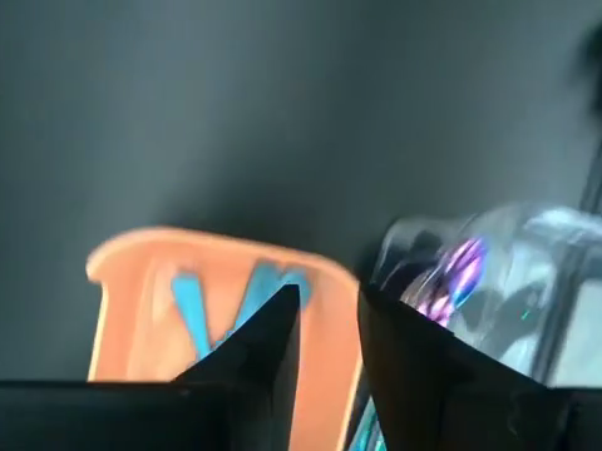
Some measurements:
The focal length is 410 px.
In camera coordinates, the spot at (166, 263) has a depth of twenty-six centimetres.
In camera coordinates, the orange bin at (129, 332) has a depth of twenty-six centimetres.
In camera coordinates, the spot at (547, 262) has a depth of thirty-two centimetres.
In camera coordinates, the spot at (173, 153) has a depth of twenty-six centimetres.
In camera coordinates, the spot at (296, 198) has a depth of twenty-eight centimetres.
In camera coordinates, the spot at (77, 130) has a depth of twenty-five centimetres.
From where the picture was taken, the spot at (593, 28) is about thirty-one centimetres away.
The distance separating the orange bin at (129, 332) and the spot at (380, 388) is roughly twenty-two centimetres.
